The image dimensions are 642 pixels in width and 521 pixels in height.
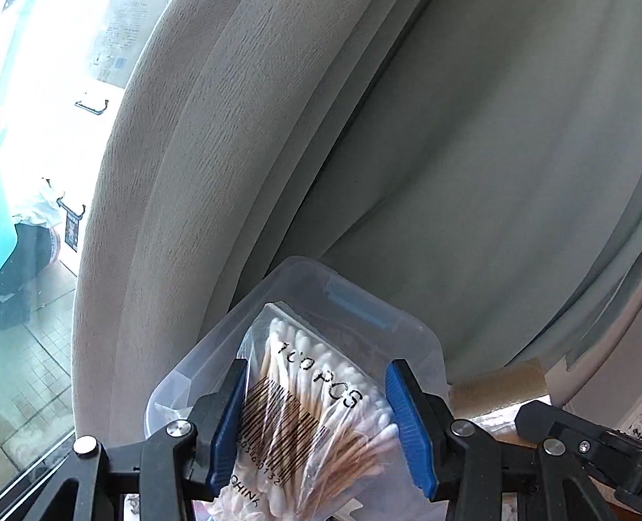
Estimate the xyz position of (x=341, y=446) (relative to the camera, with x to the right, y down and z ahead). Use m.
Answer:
(0.007, 0.060, 0.093)

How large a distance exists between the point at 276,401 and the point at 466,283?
461mm

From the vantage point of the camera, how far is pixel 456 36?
0.356 meters

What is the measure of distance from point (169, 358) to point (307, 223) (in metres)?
0.349

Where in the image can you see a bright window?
(54, 53)

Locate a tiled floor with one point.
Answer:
(1, 396)

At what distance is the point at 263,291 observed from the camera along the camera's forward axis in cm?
25.2

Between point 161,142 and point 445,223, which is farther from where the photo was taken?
point 445,223

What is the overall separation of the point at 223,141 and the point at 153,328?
114 mm

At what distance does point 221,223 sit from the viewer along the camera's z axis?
0.166 m

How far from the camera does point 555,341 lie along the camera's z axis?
462 mm

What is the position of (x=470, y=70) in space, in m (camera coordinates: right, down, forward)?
(0.213, -0.278, 0.372)

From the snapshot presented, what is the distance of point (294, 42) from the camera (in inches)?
5.20

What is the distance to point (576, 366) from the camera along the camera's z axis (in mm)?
503

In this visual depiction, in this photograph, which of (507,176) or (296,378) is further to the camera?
(507,176)

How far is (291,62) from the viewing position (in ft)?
0.453

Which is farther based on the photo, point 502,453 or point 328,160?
point 328,160

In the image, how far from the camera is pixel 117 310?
0.160m

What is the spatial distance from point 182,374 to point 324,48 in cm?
18.3
